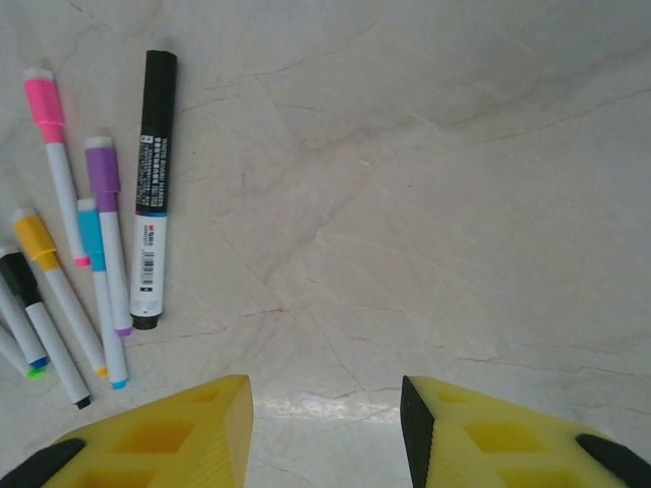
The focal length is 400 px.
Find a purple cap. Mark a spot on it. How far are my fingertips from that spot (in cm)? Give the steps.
Where the fingertips would meet: pixel (327, 395), depth ≈ 9.3 cm
Purple cap: pixel (100, 153), depth ≈ 21.5 cm
Forward = object depth - fingertip depth = 21.5 - 9.3 = 12.2 cm
Right of the fingertips ≈ -12.1 cm
Down from the fingertips ≈ -8.5 cm
Distance = √(forward² + right² + down²) = √(12.2² + (-12.1)² + (-8.5)²) = 19.2 cm
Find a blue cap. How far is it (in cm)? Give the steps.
Position in the image: (89, 216)
Opposite edges: (86, 198), (95, 271)
Size in the image = √((95 - 86)² + (271 - 198)²) = 74 px
Actual size ≈ 4.1 cm
Depth = focal length × actual size / size in the image = 400 × 4.1 / 74 = 22.2 cm
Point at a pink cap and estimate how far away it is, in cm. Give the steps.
Position in the image: (44, 101)
Opposite edges: (35, 68), (54, 141)
Size in the image = √((54 - 35)² + (141 - 68)²) = 75 px
Actual size ≈ 4.0 cm
Depth = focal length × actual size / size in the image = 400 × 4.0 / 75 = 21.3 cm
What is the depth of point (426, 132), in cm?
17.4
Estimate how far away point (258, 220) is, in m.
0.203
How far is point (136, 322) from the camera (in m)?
0.216
